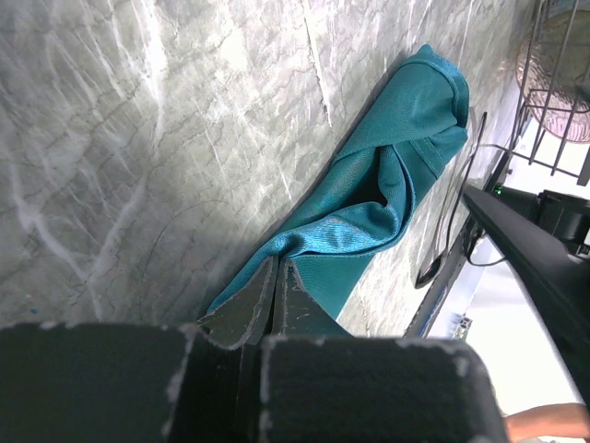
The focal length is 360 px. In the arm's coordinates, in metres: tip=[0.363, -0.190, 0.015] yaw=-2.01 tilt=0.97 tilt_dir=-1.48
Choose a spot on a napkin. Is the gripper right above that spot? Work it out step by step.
Napkin: pixel (387, 194)
Spot straight below the gripper: (264, 260)
Offset right in the image ≈ 0.057 m
Offset up in the image ≈ 0.019 m
Image right, in the arm's axes = (cos(yaw), sin(yaw)) = (cos(-2.01), sin(-2.01)) = (-0.425, -0.905)
Image up, in the arm's axes = (-sin(yaw), cos(yaw)) = (0.905, -0.425)
Move = offset right × image right + offset up × image up = 0.057 × (-0.425, -0.905) + 0.019 × (0.905, -0.425) = (-0.007, -0.060) m
Target = tip + move = (0.363, -0.190) + (-0.007, -0.060) = (0.356, -0.250) m
Distance to move = √((-0.007)² + (-0.060)²) = 0.060 m
Lined up (within 0.02 m)? 0.060 ≥ 0.02, so no
